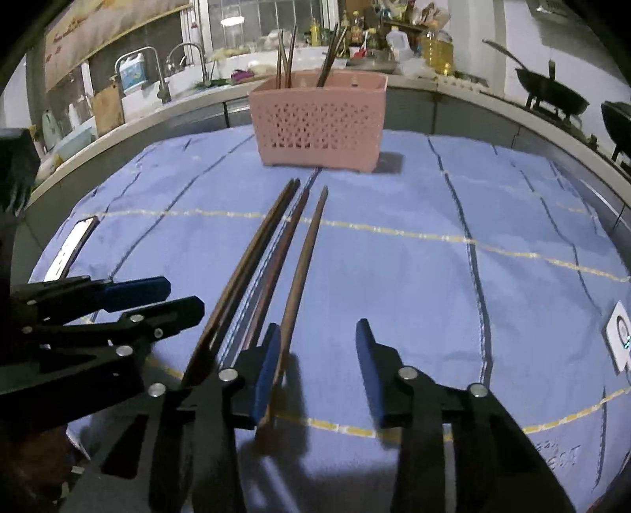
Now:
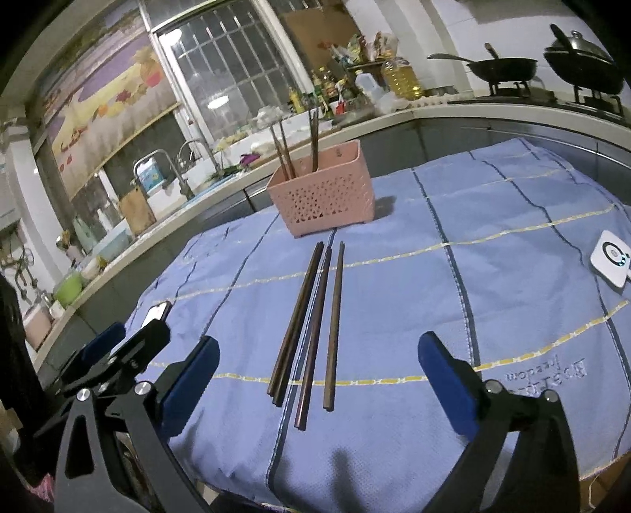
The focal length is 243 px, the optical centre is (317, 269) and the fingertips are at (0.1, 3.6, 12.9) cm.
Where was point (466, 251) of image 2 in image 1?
[492, 260]
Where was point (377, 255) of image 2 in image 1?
[372, 221]
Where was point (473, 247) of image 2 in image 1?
[500, 259]
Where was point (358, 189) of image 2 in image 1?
[369, 127]
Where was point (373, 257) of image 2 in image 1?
[366, 221]
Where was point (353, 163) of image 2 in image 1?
[374, 94]
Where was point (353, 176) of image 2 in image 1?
[369, 109]
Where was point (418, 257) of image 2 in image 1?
[430, 244]
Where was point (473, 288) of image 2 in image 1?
[497, 317]
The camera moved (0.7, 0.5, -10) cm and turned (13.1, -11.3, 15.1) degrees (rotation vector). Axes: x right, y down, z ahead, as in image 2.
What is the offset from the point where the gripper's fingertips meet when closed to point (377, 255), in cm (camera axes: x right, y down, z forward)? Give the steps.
In image 1: (372, 221)
Lens distortion: small
Corrected for the turn = (372, 221) rotated by (-13.1, 11.3, -15.1) degrees = (415, 256)
Shift in x = 415 − 377 = 38 px
Pixels from centre = 415 − 317 = 98 px
Depth = (focal length × move right − pixels from centre × move ahead) ÷ shift = (243 × 0.7 − 98 × (-10)) ÷ 38 = (170.1 − (-980)) ÷ 38 = 1150.1 ÷ 38 = 30.3 cm
Right of the camera ≈ 7.7 cm
Down from the camera ≈ -1.8 cm
From the fingertips = (right, down, depth) − fingertips = (7.7, -1.8, 30.3) − (0.1, 3.6, 12.9) = (7.6, -5.4, 17.4) cm
Between the fingers? no
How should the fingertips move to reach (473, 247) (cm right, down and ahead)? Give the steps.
In image 1: (500, 259)
Lens distortion: too large to triangulate
Depth by eye ≈ 23.6 cm
Right of the camera ≈ 17.9 cm
Down from the camera ≈ -2.6 cm
From the fingertips = (right, down, depth) − fingertips = (17.9, -2.6, 23.6) − (0.1, 3.6, 12.9) = (17.8, -6.2, 10.7) cm
Between the fingers? no
